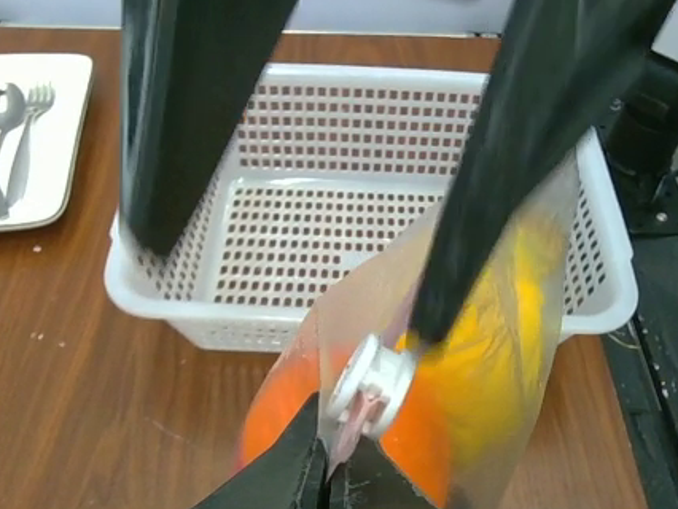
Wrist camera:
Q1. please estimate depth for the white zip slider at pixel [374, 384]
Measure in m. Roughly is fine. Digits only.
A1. 0.10

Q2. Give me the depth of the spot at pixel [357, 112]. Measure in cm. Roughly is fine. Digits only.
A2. 56

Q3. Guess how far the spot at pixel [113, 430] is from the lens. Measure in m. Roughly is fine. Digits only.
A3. 0.44

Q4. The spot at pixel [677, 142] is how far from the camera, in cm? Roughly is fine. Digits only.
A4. 57

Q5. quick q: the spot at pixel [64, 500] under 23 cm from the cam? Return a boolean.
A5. false

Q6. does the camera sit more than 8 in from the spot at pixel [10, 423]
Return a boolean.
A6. true

